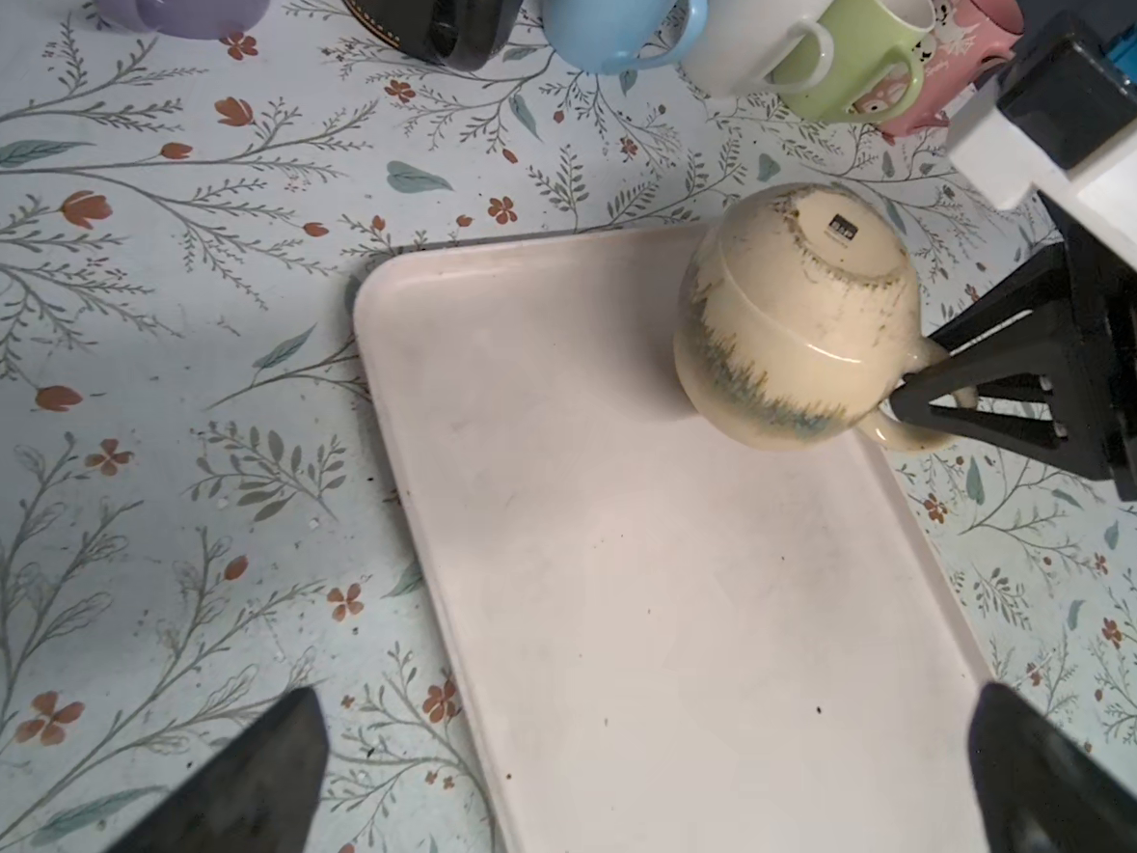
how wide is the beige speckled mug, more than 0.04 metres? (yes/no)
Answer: yes
